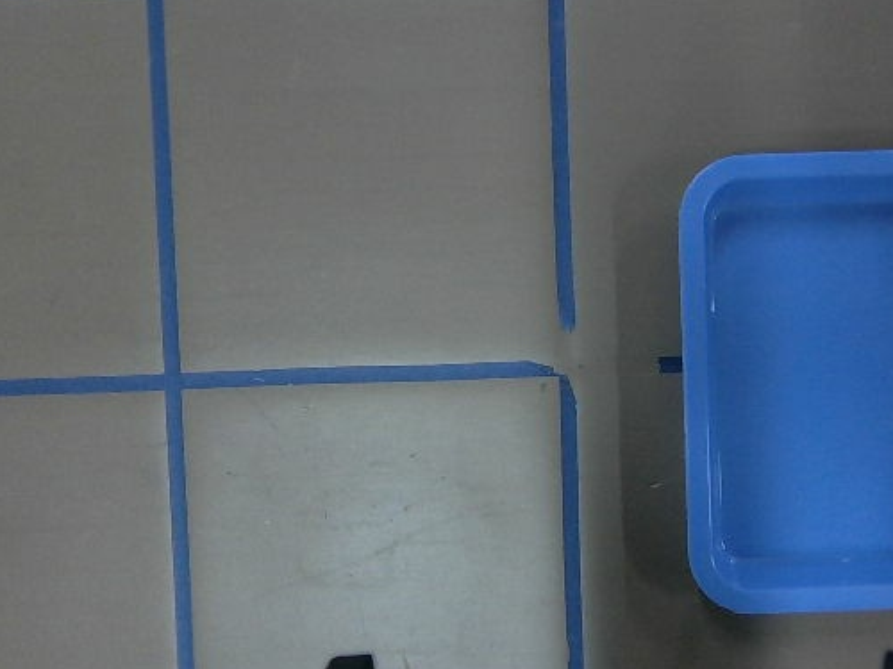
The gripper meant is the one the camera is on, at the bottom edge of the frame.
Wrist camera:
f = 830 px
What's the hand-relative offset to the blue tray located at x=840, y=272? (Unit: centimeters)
15.0 cm right; 7.5 cm up; 35.6 cm forward

